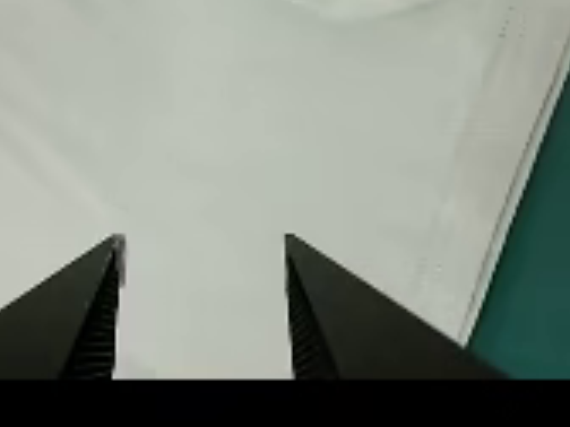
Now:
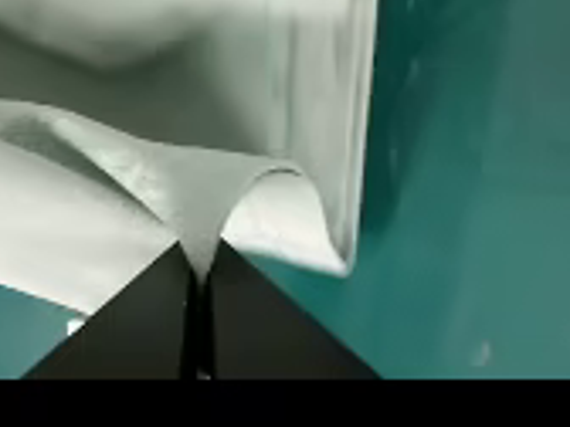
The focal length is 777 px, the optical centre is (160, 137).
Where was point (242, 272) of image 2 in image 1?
on the gripper
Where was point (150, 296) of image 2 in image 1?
on the gripper
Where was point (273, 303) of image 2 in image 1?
on the gripper
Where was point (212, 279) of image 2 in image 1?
on the gripper
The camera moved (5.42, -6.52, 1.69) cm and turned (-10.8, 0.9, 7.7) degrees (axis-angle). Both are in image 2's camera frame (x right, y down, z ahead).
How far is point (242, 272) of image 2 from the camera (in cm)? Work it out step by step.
Match in image 1: it moves with the camera, so can't triangulate
Estimated depth: about 14.3 cm
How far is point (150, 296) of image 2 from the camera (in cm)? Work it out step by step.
Match in image 1: it moves with the camera, so can't triangulate
Estimated depth: about 13.2 cm
